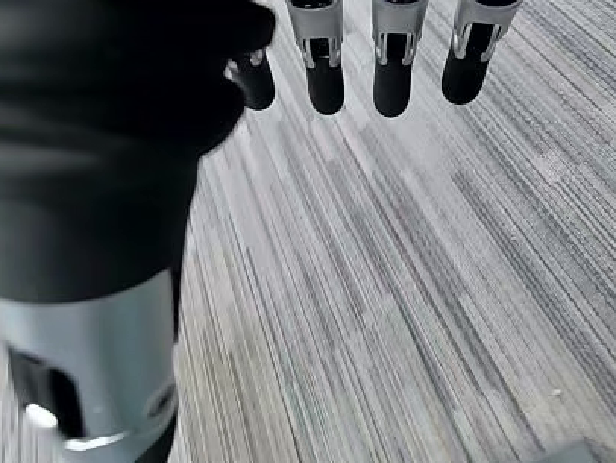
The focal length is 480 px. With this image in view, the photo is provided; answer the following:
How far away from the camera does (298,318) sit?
2.904 feet

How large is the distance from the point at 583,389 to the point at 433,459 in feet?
0.741

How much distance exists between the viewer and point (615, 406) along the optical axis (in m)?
0.521

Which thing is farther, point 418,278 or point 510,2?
point 418,278

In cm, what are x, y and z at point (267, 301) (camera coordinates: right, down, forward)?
(-7.7, 13.6, 95.1)

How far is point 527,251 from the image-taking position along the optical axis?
625mm

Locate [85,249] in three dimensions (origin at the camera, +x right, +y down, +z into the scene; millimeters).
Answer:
(-30, 2, 68)

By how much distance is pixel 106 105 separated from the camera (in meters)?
0.059

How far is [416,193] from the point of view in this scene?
0.770m

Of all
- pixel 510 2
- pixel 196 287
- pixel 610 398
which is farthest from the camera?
pixel 196 287

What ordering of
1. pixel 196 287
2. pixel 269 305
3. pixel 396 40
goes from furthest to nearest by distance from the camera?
1. pixel 196 287
2. pixel 269 305
3. pixel 396 40

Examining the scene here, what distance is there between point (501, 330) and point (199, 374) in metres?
0.659

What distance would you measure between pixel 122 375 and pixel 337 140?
34.22 inches

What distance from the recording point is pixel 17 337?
2.90 inches

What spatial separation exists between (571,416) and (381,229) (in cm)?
38.5

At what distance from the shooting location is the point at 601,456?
51.8cm

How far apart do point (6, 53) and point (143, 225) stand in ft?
0.087

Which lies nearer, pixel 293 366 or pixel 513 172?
pixel 513 172

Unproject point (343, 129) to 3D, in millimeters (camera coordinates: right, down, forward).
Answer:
(70, -197, 917)

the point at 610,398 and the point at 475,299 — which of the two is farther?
the point at 475,299

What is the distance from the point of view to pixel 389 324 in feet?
2.461

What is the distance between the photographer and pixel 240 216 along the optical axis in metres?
1.073

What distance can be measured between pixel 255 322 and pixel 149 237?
2.986ft
